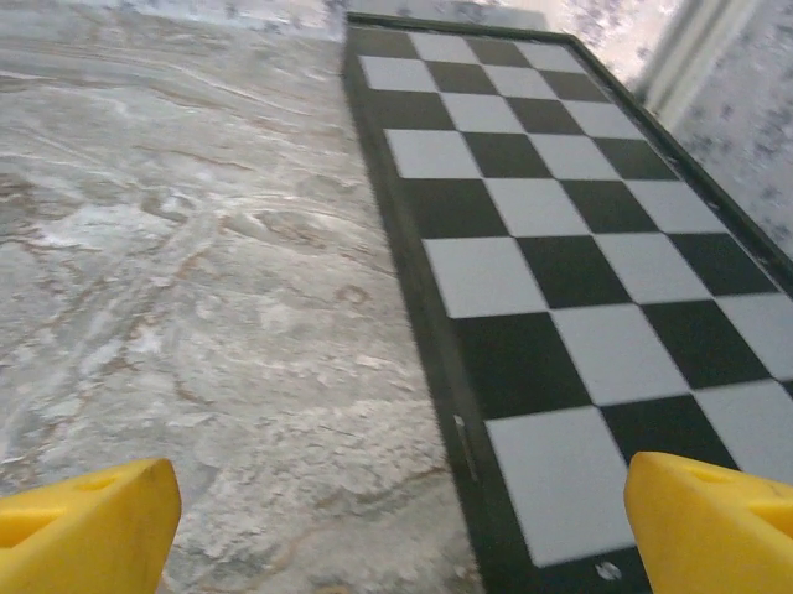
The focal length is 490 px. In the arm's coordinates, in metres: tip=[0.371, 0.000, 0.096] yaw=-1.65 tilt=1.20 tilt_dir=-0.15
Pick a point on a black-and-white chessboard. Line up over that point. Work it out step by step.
Black-and-white chessboard: at (558, 248)
Spot straight below the gripper: (361, 574)
Gap right in the image ≈ 0.074 m
Gap up in the image ≈ 0.116 m
Image right, in the arm's axes = (cos(yaw), sin(yaw)) = (cos(-1.65), sin(-1.65)) = (-0.079, -0.997)
Image up, in the arm's axes = (-sin(yaw), cos(yaw)) = (0.997, -0.079)
Move = gap right * image right + gap up * image up = 0.074 * (-0.079, -0.997) + 0.116 * (0.997, -0.079) = (0.110, -0.083) m
Target = tip + move = (0.371, 0.000) + (0.110, -0.083) = (0.481, -0.083) m
Length of the move = sqrt(0.110^2 + (-0.083)^2) = 0.138 m
Lined up before moving (within 0.02 m)? 0.138 >= 0.02, so no
